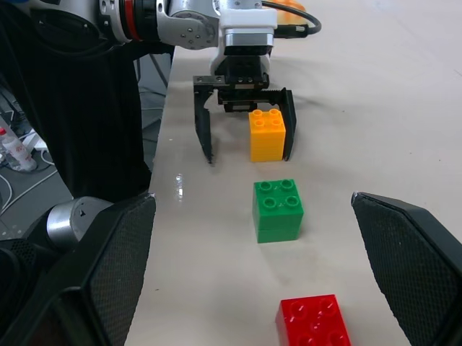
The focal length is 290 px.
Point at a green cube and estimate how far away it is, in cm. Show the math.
Position in the image: (278, 208)
Edge pixels: (275, 180), (281, 241)
Span in pixels = √((281 − 275)² + (241 − 180)²) = 61 px
True span ≈ 4.5 cm
Distance from the camera = focal length × true span / span in pixels = 290 × 4.5 / 61 = 21.4 cm
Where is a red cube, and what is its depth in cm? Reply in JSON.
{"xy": [313, 322], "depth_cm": 14.5}
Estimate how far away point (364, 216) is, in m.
0.093
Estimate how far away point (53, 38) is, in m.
0.281
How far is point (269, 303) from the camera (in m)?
0.185
